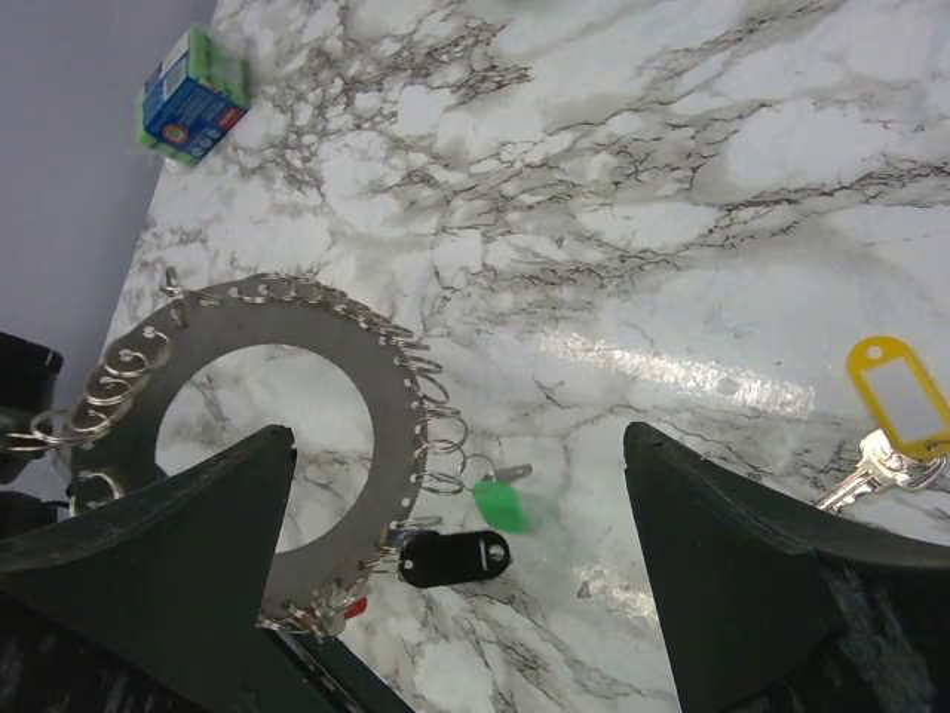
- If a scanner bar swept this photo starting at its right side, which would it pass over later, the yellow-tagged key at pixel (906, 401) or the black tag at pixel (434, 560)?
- the black tag
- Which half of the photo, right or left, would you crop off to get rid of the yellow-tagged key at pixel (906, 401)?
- right
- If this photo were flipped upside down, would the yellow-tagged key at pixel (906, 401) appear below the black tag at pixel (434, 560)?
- yes
